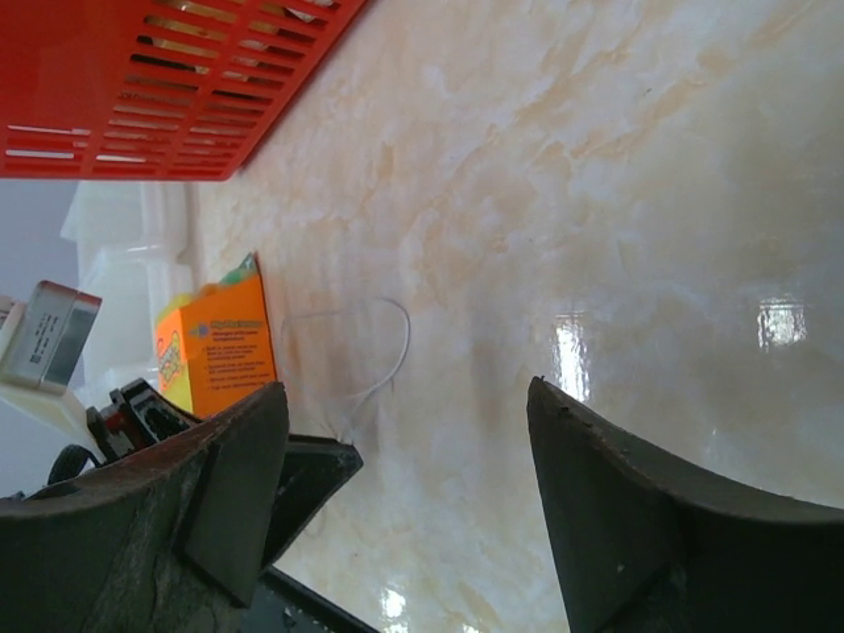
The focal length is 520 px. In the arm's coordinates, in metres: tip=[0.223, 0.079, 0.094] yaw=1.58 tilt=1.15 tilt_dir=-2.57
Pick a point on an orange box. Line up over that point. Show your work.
Orange box: pixel (212, 342)
Going straight down, the gripper lands at: (575, 373)
Error right in the image ≈ -0.265 m
Error up in the image ≈ 0.005 m
Image right, in the arm's axes = (cos(yaw), sin(yaw)) = (cos(1.58), sin(1.58)) = (-0.009, 1.000)
Image up, in the arm's axes = (-sin(yaw), cos(yaw)) = (-1.000, -0.009)
Move = error right · image right + error up · image up = -0.265 · (-0.009, 1.000) + 0.005 · (-1.000, -0.009) = (-0.003, -0.265) m
New position = tip + move = (0.223, 0.079) + (-0.003, -0.265) = (0.220, -0.186) m
Length of the move = √((-0.003)² + (-0.265)²) = 0.265 m
Lined up to begin with (within 0.02 m)? 0.265 ≥ 0.02, so no
